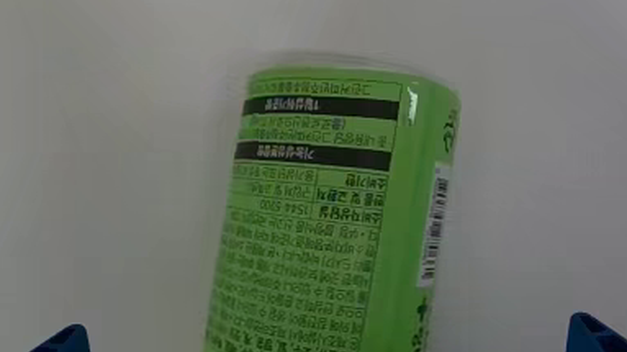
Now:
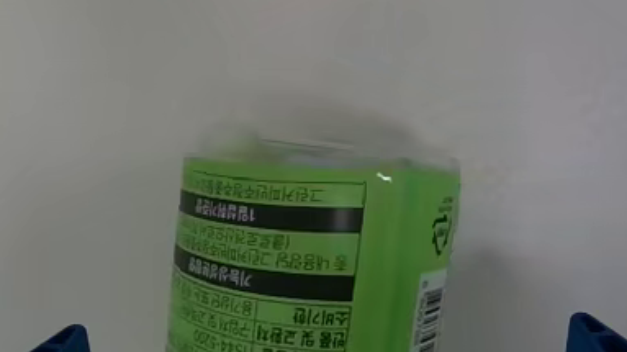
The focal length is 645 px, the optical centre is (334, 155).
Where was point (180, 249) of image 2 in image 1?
[248, 143]
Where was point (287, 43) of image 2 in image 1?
[315, 16]
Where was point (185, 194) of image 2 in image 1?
[253, 100]
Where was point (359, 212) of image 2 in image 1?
[396, 104]
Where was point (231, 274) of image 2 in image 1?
[297, 150]
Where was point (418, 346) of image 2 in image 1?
[431, 219]
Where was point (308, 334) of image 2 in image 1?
[356, 195]
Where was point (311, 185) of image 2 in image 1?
[363, 82]
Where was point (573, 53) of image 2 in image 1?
[535, 35]
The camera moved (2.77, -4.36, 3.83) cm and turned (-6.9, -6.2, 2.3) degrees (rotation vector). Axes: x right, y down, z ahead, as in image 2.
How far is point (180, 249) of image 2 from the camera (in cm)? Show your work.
In image 1: (248, 143)
Lens distortion: small
Without the rotation = (248, 143) rotated by (6.9, 6.2, -2.3) degrees = (316, 67)
Disparity in y = 67 − 249 = -182 px
Pixels from centre = 67 − 155 = -88 px
Depth = (focal length × move down − pixels from centre × move ahead) ÷ disparity = (645 × (-4.36) − (-88) × 3.83) ÷ (-182) = (-2812.2 − (-337.04)) ÷ (-182) = -2475.16 ÷ (-182) = 13.6 cm
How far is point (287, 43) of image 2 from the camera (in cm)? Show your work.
In image 1: (315, 16)
Lens distortion: small
Without the rotation = (315, 16) rotated by (6.9, 6.2, -2.3) degrees = (378, -69)
Disparity in y = -69 − 43 = -112 px
Pixels from centre = -69 − 155 = -224 px
Depth = (focal length × move down − pixels from centre × move ahead) ÷ disparity = (645 × (-4.36) − (-224) × 3.83) ÷ (-112) = (-2812.2 − (-857.92)) ÷ (-112) = -1954.28 ÷ (-112) = 17.4 cm
